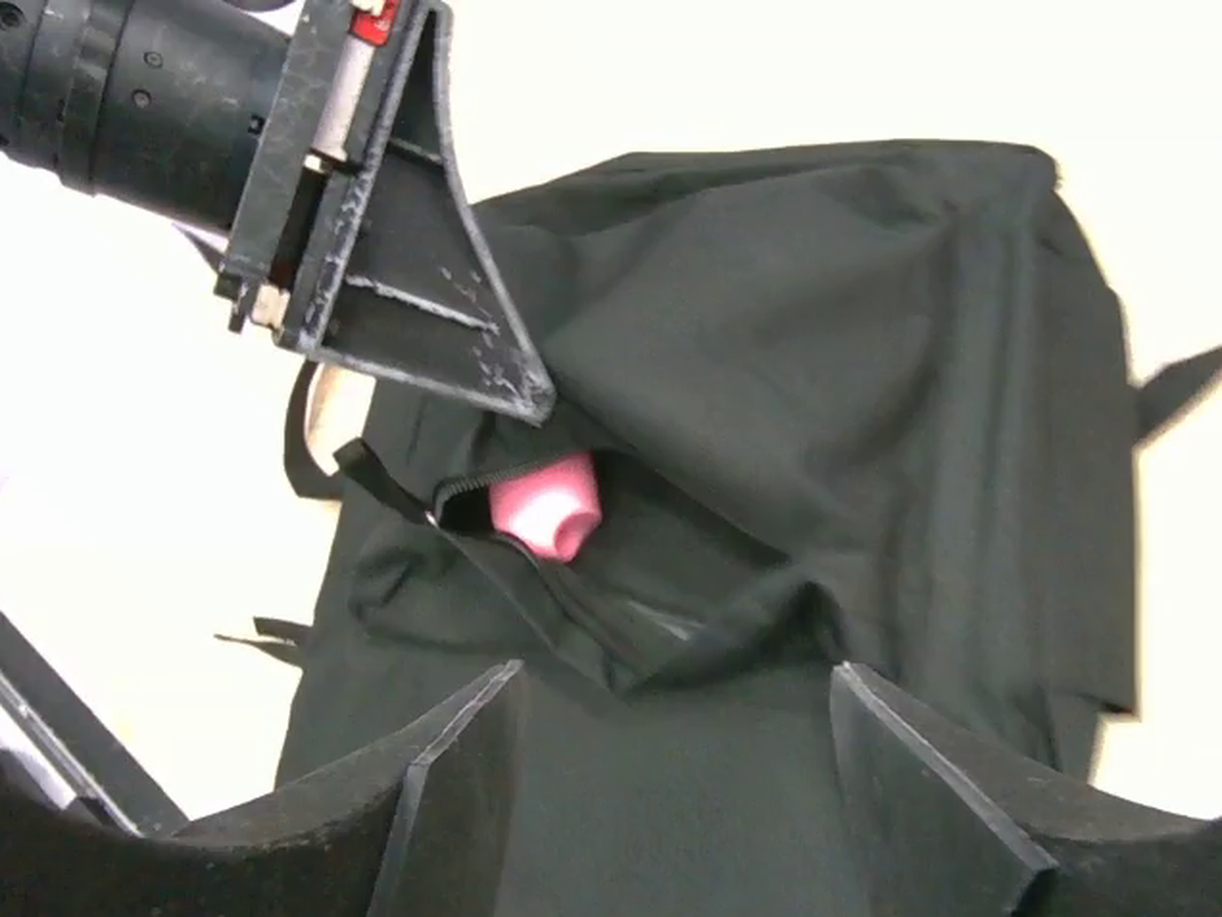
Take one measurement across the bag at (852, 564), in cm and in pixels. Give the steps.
Actual size: about 33.0 cm
Opposite edges: (375, 395), (1134, 664)
Size in pixels = sqrt((1134 - 375)^2 + (664 - 395)^2) = 805 px
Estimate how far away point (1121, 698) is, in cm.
27.1
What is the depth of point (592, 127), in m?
0.55
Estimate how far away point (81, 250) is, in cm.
55.7
